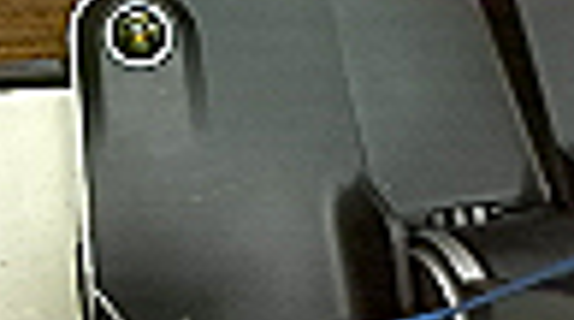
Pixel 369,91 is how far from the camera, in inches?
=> about 20 in
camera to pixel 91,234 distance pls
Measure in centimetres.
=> about 41 cm
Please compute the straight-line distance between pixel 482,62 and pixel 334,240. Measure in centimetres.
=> about 25 cm
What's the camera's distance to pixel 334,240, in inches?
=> about 17 in
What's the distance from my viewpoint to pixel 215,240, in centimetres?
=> about 42 cm
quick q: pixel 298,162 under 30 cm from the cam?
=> no
